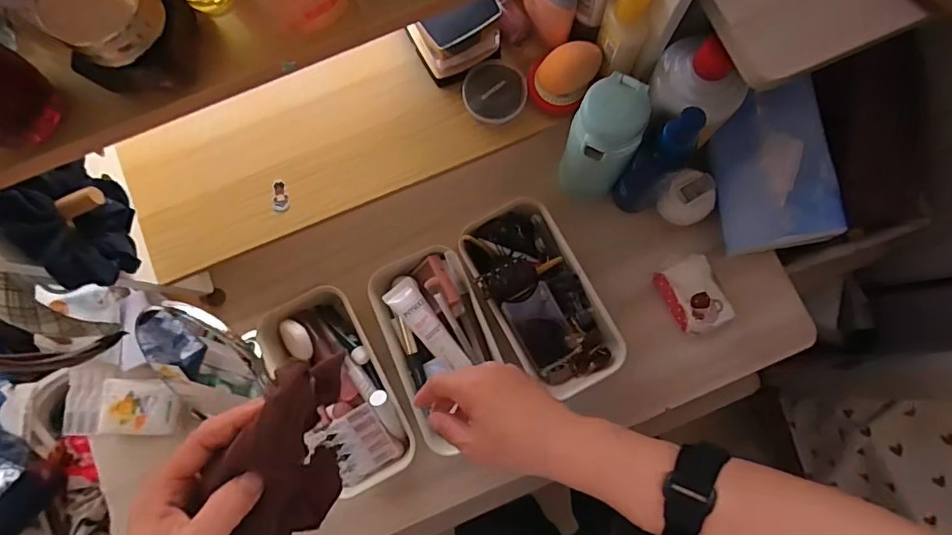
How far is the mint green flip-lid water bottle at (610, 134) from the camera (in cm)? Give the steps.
Edge pixels: (630, 76), (570, 195)
True size ≈ 12.2 cm
Size in pixels = √((630 - 570)² + (195 - 76)²) = 133 px
Focal length ≈ 500 px
Distance = focal length · true size / size in pixels = 500 · 12.2 / 133 = 45.9 cm
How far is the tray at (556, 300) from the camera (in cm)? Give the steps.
Edge pixels: (487, 213), (590, 386)
True size ≈ 20.6 cm
Size in pixels = √((590 - 487)² + (386 - 213)²) = 201 px
Distance = focal length · true size / size in pixels = 500 · 20.6 / 201 = 51.2 cm
